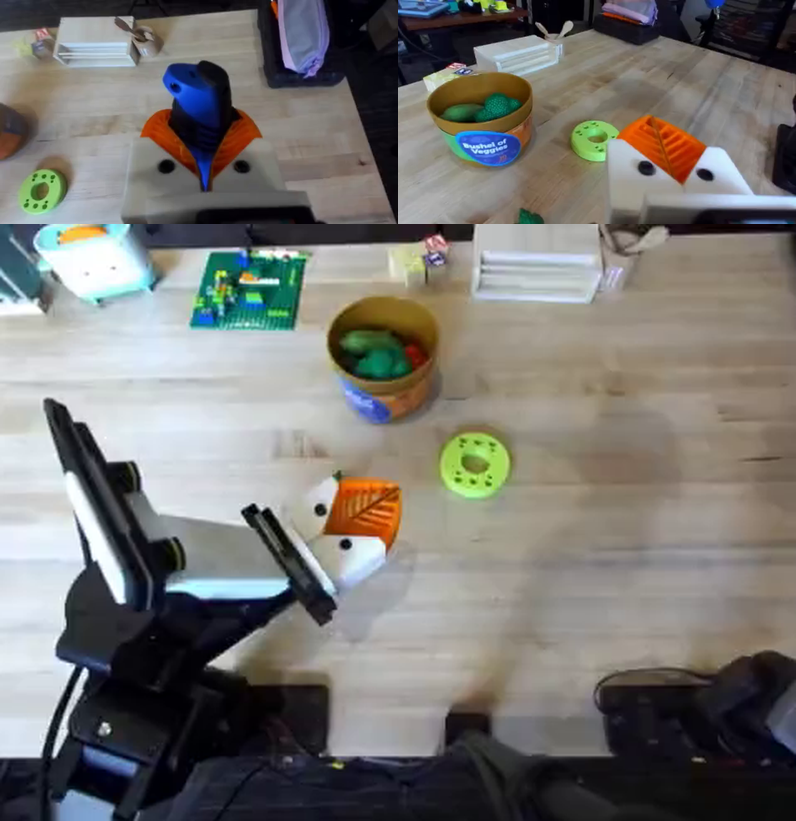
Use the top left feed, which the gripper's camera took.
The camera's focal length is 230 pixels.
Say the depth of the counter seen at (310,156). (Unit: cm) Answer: Roughly 53.8 centimetres
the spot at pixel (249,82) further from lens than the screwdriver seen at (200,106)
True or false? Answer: True
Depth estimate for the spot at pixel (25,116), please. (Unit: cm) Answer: Roughly 56.4 centimetres
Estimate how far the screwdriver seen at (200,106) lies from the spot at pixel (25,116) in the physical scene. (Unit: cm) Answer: Roughly 60.2 centimetres
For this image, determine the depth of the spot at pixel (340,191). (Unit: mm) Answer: Roughly 508 millimetres
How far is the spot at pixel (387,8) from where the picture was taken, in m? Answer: Roughly 1.489 metres
